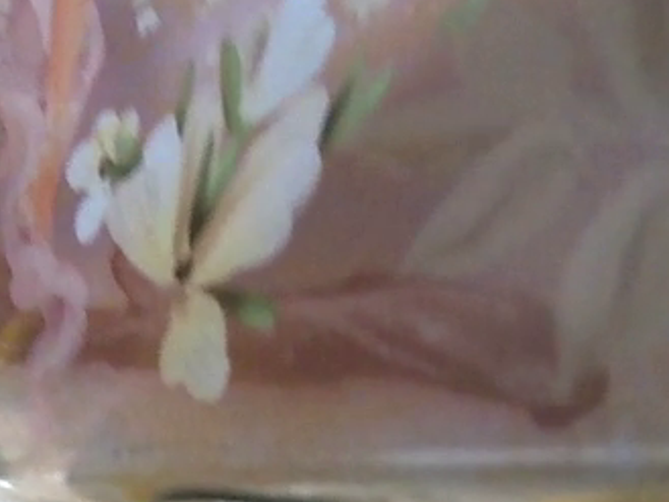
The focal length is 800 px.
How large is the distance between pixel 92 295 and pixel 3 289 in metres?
0.017

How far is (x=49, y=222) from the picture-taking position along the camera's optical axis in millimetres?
80

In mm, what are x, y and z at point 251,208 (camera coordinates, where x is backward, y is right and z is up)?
(-59, -6, 3)

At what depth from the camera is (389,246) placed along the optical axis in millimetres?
50

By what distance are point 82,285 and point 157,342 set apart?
0.046 feet

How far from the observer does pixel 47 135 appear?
0.280ft

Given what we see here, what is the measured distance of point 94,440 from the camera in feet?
0.216

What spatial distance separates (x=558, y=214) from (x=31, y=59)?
70 mm

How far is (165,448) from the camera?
0.197ft

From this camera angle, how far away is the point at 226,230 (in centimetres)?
6.0

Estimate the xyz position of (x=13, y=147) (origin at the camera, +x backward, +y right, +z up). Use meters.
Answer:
(-0.090, -0.036, 0.011)

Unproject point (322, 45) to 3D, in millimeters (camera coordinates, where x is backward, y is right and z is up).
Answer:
(-59, -1, 15)

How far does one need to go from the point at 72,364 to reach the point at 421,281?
0.037 metres

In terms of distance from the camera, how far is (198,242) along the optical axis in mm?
62

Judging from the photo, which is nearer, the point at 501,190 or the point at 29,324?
the point at 501,190

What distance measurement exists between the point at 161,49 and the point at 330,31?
0.070 ft

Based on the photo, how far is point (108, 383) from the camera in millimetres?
66

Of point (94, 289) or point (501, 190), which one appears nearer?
point (501, 190)

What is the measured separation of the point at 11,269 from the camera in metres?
0.083

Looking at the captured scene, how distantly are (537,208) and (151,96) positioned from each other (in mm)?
41

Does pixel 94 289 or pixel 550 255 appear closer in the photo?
pixel 550 255
